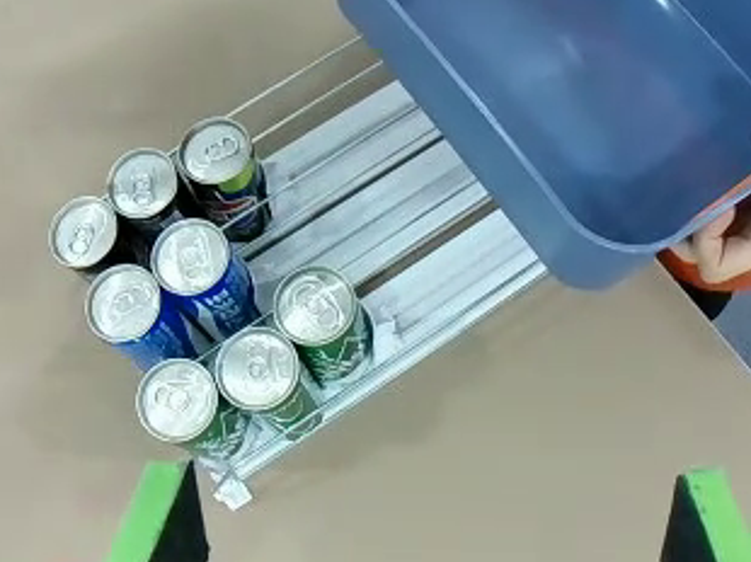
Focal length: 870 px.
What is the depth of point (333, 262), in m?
0.685
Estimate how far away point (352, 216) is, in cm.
69.8
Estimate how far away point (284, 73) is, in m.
0.754
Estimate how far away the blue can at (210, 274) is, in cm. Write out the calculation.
Physical span ≈ 4.8 cm
Edge pixels: (177, 300), (237, 255)
Apparent span = √((237 − 177)² + (300 − 255)²) = 75 px
Depth = focal length × physical span / apparent span = 870 × 4.8 / 75 = 55.7 cm
